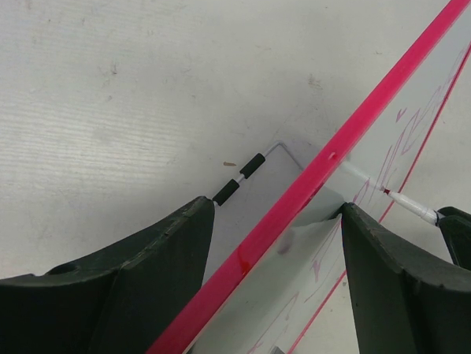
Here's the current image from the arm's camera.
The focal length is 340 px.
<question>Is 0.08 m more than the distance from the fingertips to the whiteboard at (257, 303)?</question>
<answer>yes</answer>
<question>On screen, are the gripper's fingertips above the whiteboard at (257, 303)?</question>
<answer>yes</answer>
